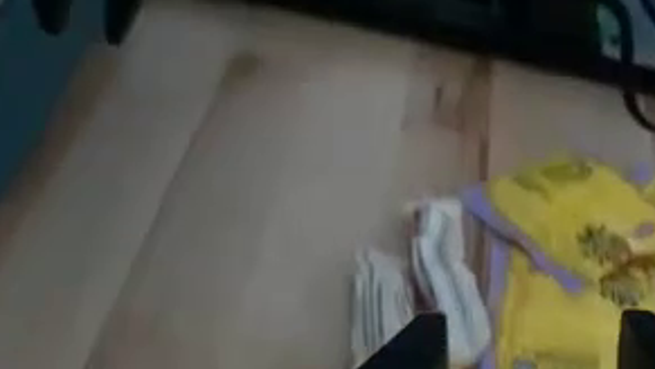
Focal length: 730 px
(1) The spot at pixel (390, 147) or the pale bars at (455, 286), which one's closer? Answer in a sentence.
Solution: The pale bars at (455, 286) are closer.
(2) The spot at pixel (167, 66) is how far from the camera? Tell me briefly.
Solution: Close to 38 cm.
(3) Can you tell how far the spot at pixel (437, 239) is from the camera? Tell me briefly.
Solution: Looks like 30 cm.
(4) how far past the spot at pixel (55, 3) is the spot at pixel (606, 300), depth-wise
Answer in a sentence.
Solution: Depth difference is 9 cm.
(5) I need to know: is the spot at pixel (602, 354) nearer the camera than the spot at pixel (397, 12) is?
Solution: Yes
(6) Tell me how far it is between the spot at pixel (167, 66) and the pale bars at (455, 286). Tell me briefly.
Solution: Roughly 19 cm in a straight line.
